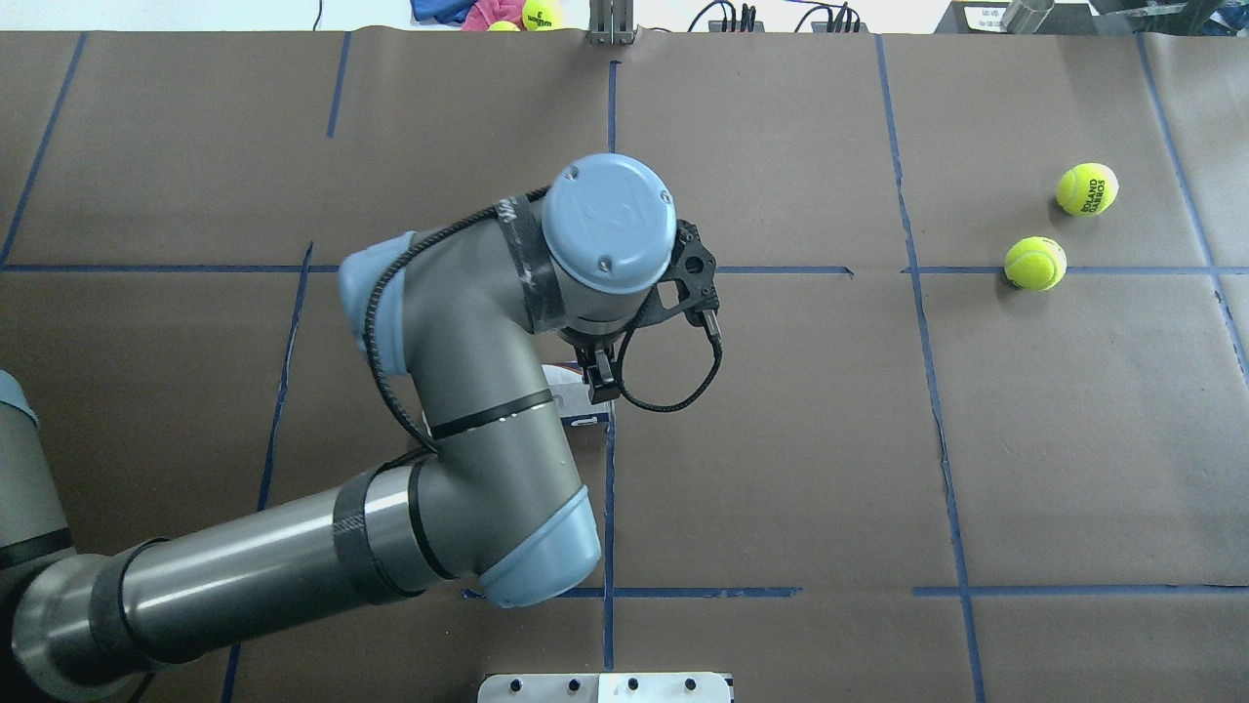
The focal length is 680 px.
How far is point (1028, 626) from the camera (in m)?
0.748
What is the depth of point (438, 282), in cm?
37.7
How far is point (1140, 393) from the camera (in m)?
0.840
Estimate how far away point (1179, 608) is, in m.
0.759
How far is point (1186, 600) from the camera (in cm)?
76.1
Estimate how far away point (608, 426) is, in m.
0.822
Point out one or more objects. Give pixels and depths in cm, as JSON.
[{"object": "spare tennis ball", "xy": [537, 15], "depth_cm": 112.4}, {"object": "aluminium frame post", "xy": [610, 21], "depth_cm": 99.0}, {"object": "blue cloth", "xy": [452, 12], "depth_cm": 117.1}, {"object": "pink cloth", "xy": [484, 13], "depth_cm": 116.0}]
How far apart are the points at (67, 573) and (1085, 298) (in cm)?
107.8
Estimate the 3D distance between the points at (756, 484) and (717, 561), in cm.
9.9
